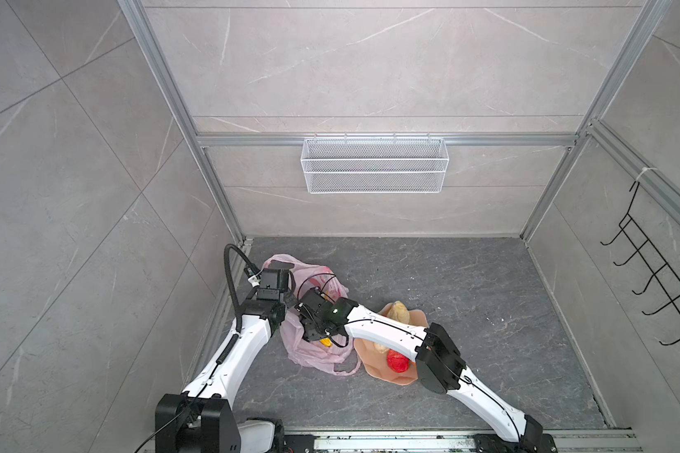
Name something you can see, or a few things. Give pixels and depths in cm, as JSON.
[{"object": "white wire mesh basket", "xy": [328, 169], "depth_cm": 102.3}]
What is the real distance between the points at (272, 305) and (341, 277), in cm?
51.5
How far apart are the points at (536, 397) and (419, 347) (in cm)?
48.9
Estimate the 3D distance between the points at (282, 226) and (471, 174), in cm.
75.4
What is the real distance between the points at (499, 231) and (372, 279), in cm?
60.2
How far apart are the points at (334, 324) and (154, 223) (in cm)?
55.2
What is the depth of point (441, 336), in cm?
60.7
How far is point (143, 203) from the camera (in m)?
0.748
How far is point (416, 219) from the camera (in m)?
1.212
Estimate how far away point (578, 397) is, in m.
0.837
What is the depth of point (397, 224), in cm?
121.5
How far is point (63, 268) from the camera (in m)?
0.551
